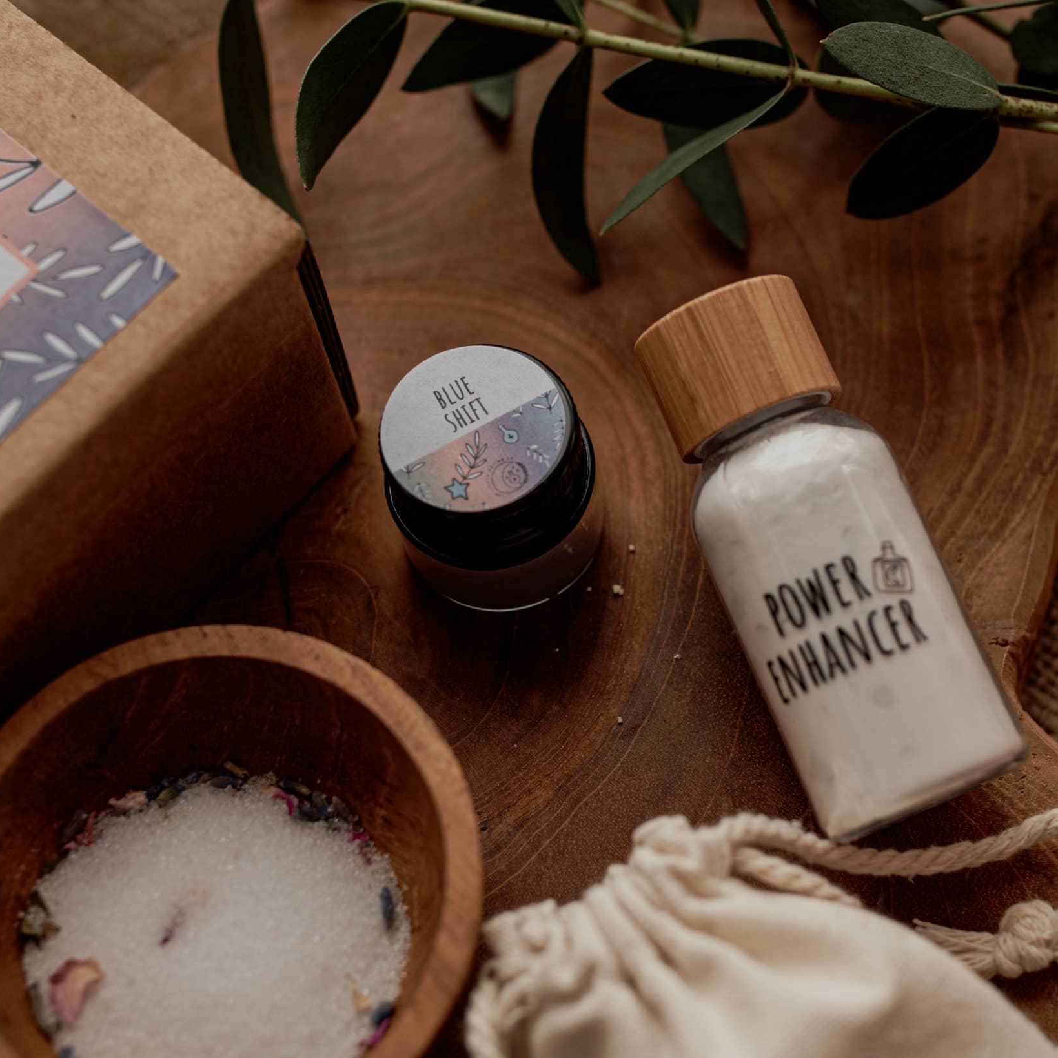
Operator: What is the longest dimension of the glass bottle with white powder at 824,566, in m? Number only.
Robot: 0.091
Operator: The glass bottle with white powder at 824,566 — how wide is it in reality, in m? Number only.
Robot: 0.035
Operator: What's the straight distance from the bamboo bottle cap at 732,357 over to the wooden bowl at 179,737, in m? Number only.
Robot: 0.115
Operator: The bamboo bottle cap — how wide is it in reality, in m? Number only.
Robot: 0.029
